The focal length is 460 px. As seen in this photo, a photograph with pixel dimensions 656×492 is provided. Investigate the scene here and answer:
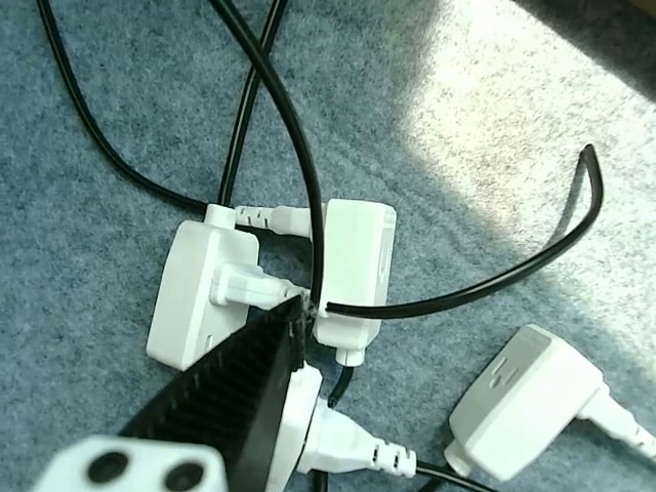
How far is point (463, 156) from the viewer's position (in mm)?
169

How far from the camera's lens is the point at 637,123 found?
6.45 inches

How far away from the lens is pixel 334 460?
0.488 ft

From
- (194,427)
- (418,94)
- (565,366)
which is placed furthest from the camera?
(418,94)

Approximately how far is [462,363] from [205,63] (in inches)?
5.84

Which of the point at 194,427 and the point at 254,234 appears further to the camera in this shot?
the point at 254,234

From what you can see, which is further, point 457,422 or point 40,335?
point 40,335

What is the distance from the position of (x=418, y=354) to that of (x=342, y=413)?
0.037m

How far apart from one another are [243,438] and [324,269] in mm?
69

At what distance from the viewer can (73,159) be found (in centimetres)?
18.2

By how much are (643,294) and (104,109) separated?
0.212m

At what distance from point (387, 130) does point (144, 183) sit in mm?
95

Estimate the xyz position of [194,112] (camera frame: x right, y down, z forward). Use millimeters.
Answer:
(-51, -51, 176)

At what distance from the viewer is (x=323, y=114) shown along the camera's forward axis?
0.172 metres

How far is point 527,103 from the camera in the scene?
0.546 ft

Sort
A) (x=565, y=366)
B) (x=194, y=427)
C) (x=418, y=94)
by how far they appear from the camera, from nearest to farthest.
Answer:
(x=194, y=427) < (x=565, y=366) < (x=418, y=94)

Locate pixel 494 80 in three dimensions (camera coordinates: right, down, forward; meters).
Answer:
(0.060, -0.060, 0.167)

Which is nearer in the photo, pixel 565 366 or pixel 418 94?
pixel 565 366

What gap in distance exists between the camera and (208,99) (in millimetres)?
175

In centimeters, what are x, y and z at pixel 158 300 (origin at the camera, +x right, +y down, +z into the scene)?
(-5.7, 1.8, 15.5)

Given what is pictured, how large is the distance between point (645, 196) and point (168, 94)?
7.02 inches

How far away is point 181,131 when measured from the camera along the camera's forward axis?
6.97 inches

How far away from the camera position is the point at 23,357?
0.188 metres
